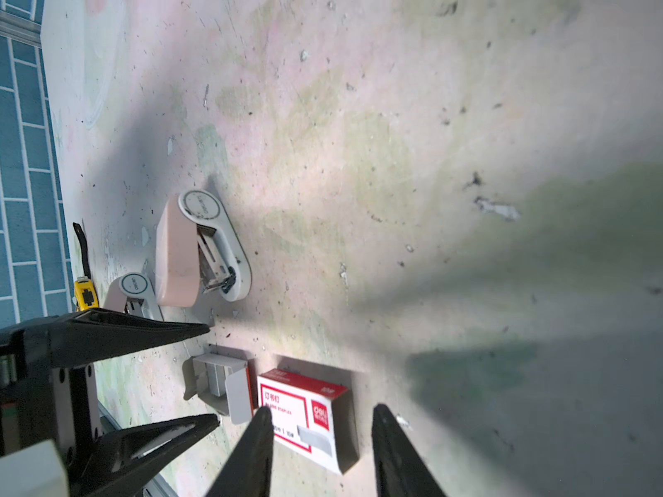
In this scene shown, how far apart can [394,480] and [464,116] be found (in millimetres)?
95

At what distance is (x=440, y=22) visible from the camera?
0.296ft

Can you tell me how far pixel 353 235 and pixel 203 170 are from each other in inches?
5.00

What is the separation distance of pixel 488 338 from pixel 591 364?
0.89 inches

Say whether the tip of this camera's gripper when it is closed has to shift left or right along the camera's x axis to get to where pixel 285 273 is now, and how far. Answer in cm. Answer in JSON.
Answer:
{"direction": "left", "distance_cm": 1.8}

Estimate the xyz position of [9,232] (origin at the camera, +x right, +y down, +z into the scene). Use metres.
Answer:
(-0.663, -0.031, 0.544)

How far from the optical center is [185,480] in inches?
9.91

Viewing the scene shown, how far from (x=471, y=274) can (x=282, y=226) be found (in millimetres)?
87

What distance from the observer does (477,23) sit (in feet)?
0.276

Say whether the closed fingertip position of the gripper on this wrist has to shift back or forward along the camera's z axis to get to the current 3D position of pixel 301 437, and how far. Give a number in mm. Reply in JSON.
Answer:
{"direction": "forward", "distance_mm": 30}

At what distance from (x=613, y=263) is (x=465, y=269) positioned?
3.2 centimetres

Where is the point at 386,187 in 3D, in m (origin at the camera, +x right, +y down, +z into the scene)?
(0.020, -0.020, 0.104)

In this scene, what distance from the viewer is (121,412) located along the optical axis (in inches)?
15.39

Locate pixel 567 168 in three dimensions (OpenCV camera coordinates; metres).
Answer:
(0.059, -0.019, 0.074)

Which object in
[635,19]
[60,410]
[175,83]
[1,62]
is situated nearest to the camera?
[635,19]

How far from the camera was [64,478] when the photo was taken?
0.355 ft

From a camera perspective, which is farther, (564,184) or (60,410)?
(60,410)

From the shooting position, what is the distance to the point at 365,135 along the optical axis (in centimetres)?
10.9

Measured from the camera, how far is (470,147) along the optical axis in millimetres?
87

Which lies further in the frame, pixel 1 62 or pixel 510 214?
pixel 1 62

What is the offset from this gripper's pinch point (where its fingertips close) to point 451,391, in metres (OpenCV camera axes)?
(0.046, -0.009, 0.002)

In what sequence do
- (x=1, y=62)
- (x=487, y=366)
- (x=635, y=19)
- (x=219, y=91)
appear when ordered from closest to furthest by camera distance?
(x=635, y=19) < (x=487, y=366) < (x=219, y=91) < (x=1, y=62)

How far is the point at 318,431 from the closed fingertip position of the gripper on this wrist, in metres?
0.030

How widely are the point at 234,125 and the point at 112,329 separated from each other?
0.119m

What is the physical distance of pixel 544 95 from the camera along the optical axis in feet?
0.249

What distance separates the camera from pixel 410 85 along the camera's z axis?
0.097 metres

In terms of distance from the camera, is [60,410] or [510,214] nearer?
[510,214]
